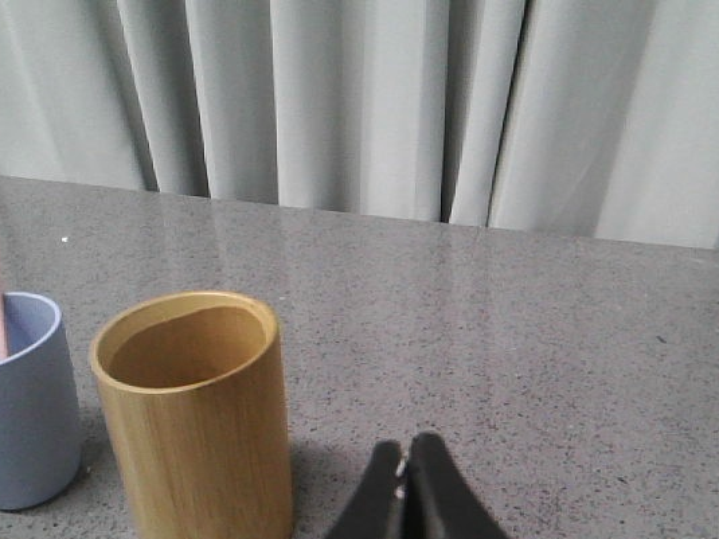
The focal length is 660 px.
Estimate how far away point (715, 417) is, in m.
0.457
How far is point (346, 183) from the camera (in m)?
0.764
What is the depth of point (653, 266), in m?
0.647
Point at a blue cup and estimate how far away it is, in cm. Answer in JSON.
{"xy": [27, 393], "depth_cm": 33.2}
